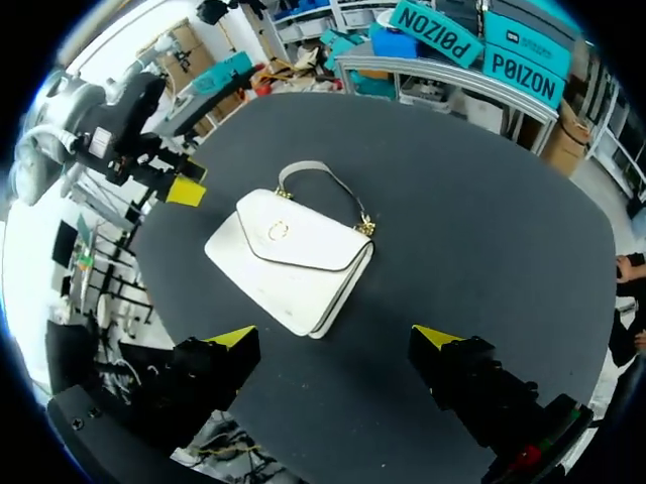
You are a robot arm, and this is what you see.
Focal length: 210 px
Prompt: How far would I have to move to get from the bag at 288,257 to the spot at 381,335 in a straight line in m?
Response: 0.138

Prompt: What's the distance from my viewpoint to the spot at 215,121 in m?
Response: 1.886

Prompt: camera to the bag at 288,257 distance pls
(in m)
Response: 0.231

